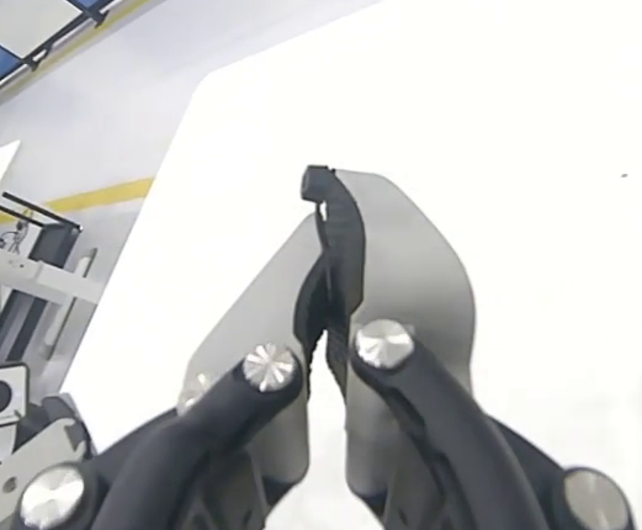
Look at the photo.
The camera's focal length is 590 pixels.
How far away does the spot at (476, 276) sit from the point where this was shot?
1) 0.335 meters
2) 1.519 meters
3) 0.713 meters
1) 0.335 meters
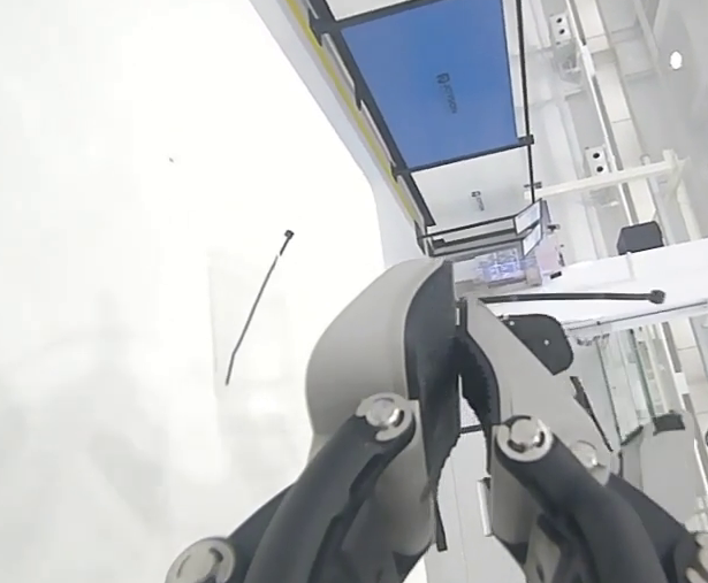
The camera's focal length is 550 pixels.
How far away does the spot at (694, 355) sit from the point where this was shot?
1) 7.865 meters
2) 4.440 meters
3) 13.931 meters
2) 4.440 meters
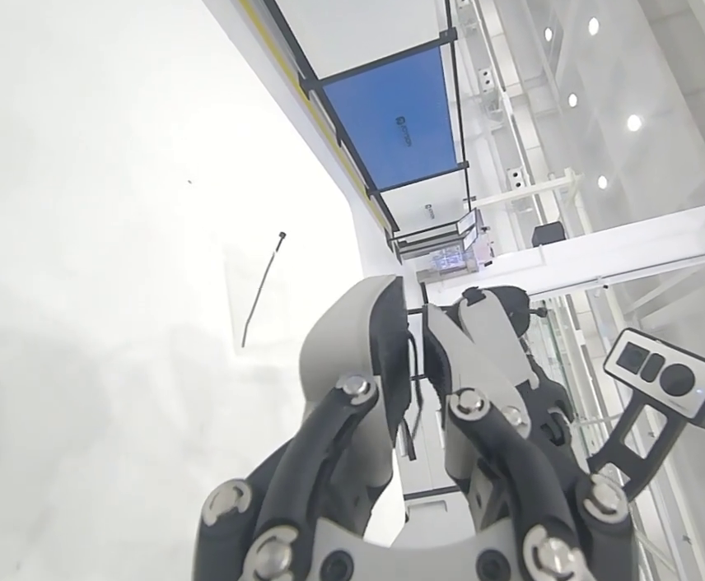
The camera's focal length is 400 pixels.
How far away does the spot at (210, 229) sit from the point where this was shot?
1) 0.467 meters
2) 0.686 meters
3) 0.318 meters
3) 0.318 meters
